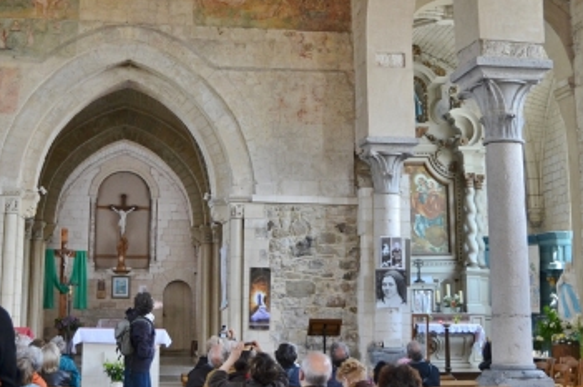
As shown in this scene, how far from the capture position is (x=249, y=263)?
14.4 metres

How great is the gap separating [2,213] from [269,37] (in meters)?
4.77

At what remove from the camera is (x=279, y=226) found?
14.6m

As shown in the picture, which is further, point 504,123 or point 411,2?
point 411,2

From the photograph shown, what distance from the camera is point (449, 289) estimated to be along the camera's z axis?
66.7 ft

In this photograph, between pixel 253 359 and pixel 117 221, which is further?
pixel 117 221

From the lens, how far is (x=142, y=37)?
14.4 metres

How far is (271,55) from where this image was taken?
1474cm

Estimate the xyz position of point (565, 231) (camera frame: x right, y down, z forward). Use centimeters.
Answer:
(574, 78, 2115)

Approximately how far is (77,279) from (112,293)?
4.18 feet

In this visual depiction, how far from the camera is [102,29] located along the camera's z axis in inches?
562

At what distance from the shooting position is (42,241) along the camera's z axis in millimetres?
20305

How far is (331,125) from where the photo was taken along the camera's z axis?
14860mm

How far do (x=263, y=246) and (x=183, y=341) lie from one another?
40.3 feet

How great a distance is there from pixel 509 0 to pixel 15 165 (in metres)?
7.42

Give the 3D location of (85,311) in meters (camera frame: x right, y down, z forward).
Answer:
(-5.35, 3.07, 25.16)

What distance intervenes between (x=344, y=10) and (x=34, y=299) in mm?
9072

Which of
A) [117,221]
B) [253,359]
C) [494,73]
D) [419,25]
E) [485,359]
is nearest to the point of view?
[253,359]

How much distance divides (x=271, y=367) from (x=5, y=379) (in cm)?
339

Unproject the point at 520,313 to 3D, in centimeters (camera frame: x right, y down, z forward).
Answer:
(218, 114, 964)

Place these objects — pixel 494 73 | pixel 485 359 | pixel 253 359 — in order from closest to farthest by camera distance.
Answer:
pixel 253 359 → pixel 494 73 → pixel 485 359

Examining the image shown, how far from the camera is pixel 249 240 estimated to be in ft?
47.3

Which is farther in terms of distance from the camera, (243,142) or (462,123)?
(462,123)
